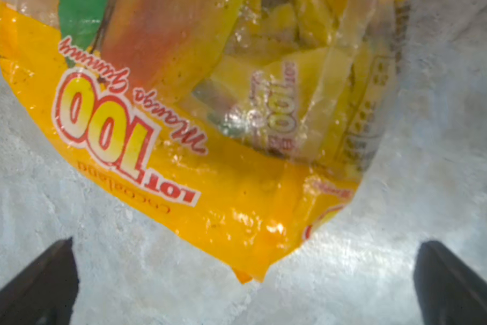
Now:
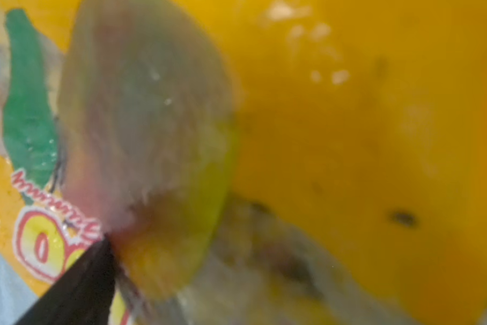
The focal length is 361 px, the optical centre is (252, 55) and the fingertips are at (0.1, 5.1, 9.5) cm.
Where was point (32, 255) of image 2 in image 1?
[67, 117]
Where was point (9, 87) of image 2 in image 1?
out of view
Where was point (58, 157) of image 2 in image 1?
[103, 16]
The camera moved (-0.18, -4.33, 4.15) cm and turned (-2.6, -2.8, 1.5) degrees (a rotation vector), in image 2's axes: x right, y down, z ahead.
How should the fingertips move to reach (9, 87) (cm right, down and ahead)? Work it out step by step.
In image 1: out of view, so can't triangulate
Estimated depth ≈ 9.4 cm
Right of the camera = (x - centre x) * depth / focal length = (9 - 252) * 9.4 / 361 = -6.3 cm
Down from the camera = (y - centre y) * depth / focal length = (87 - 55) * 9.4 / 361 = 0.8 cm
Offset = (right, down, depth) - fingertips = (-6.3, 0.8, 9.4) - (0.1, 5.1, 9.5) = (-6.4, -4.3, -0.1) cm
Between the fingers? no
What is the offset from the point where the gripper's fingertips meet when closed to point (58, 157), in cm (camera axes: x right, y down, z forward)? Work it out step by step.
In image 1: (103, 16)
Lens distortion: small
With the camera's turn undone = (103, 16) rotated by (2.6, 2.8, -1.5) degrees = (121, 4)
Parallax in y = 4 - 157 = -153 px
Pixels from centre = 4 - 55 = -51 px
Depth = (focal length * move down - pixels from centre * move ahead) / parallax = (361 * (-4.33) - (-51) * 4.15) / (-153) = (-1563.13 - (-211.65)) / (-153) = -1351.48 / (-153) = 8.8 cm
Right of the camera ≈ -4.7 cm
Down from the camera ≈ 2.3 cm
Offset = (right, down, depth) - fingertips = (-4.7, 2.3, 8.8) - (0.1, 5.1, 9.5) = (-4.8, -2.8, -0.7) cm
Between the fingers? no
